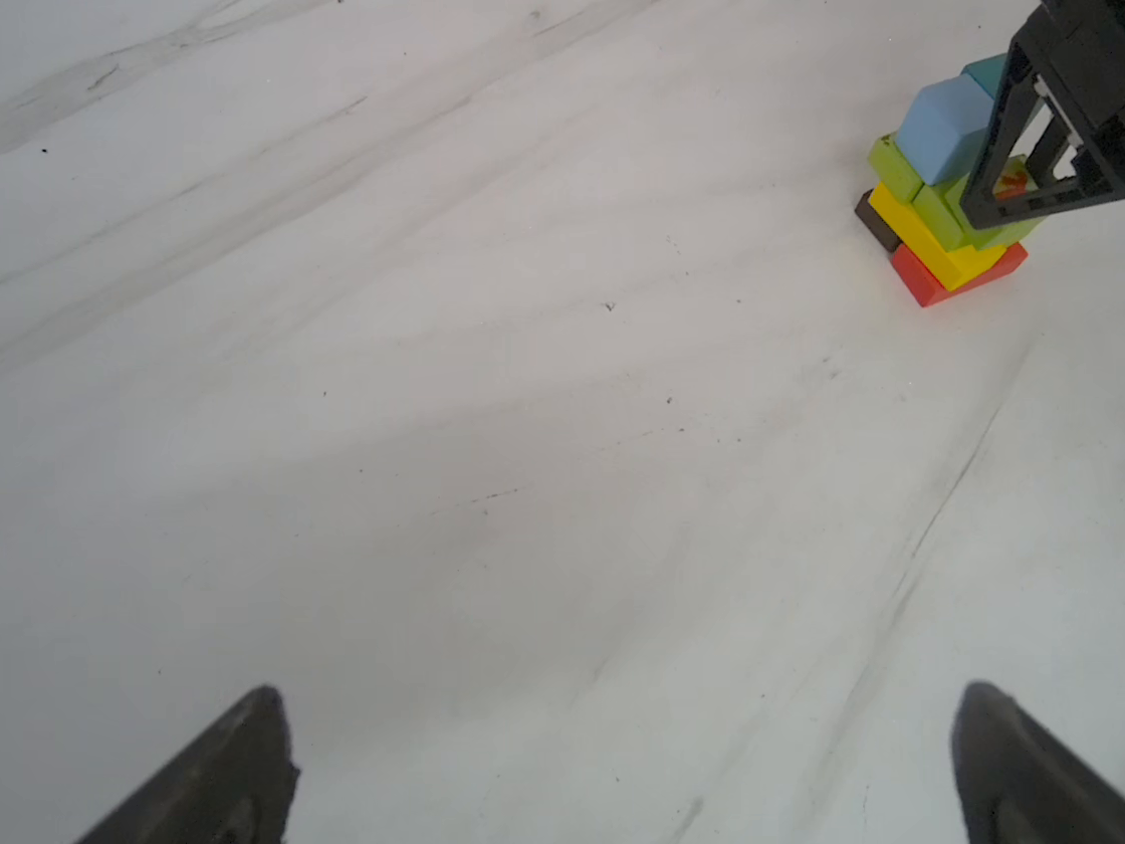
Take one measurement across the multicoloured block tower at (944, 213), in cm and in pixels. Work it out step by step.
Actual span: about 8.8 cm
Endpoints: (922, 90), (959, 291)
Apparent span = sqrt((959 - 922)^2 + (291 - 90)^2) = 204 px
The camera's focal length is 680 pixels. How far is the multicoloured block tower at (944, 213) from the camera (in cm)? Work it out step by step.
Distance from the camera = focal length * actual span / apparent span = 680 * 8.8 / 204 = 29.3 cm
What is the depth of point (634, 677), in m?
0.248
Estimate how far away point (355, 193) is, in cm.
34.0
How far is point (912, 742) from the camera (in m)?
0.247
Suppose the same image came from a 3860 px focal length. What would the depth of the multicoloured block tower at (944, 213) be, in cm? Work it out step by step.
Distance from the camera = focal length * actual span / apparent span = 3860 * 8.8 / 204 = 166.5 cm
